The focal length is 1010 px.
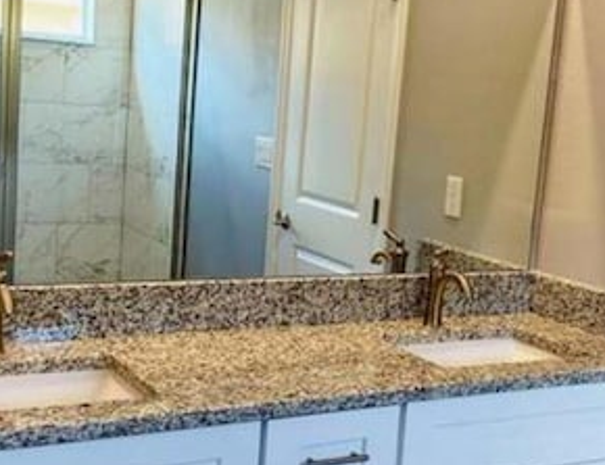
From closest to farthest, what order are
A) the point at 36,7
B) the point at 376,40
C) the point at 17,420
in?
the point at 17,420, the point at 36,7, the point at 376,40

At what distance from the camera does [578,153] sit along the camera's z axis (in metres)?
2.47

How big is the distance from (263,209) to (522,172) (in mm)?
709

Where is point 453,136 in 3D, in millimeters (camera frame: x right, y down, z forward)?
(383, -243, 2529)

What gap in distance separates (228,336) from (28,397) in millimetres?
465

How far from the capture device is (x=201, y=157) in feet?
7.28

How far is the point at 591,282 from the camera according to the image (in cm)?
244

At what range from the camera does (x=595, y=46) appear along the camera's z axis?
2.42m

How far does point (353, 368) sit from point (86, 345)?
0.54 meters

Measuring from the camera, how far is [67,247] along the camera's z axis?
2.09 meters

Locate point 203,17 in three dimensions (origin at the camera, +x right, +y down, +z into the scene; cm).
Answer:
(-21, -46, 218)

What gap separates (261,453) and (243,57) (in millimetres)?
907

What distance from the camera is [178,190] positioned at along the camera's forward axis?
2196 mm

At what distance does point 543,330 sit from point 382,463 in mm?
726

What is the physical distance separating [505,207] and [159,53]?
0.97m

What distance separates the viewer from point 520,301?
8.50ft

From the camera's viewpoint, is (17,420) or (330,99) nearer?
(17,420)

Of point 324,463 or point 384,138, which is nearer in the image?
point 324,463

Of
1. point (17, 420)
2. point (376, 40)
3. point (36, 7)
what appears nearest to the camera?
point (17, 420)

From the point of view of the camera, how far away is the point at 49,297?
2066 mm

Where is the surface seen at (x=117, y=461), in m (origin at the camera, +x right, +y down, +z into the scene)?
(-0.29, 0.37, 1.63)

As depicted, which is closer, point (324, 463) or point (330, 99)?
point (324, 463)

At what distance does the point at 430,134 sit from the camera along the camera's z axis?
250 cm
